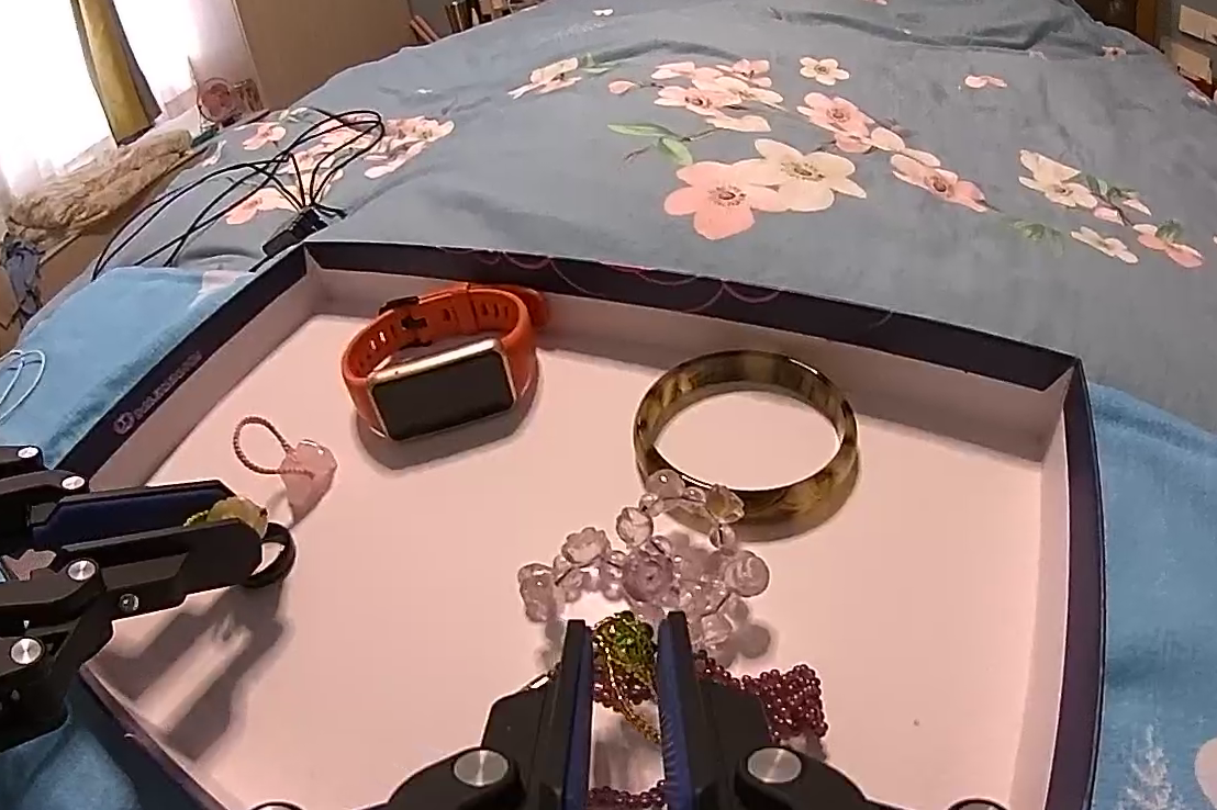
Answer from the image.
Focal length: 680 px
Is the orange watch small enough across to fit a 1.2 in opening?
no
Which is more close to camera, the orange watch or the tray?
the tray
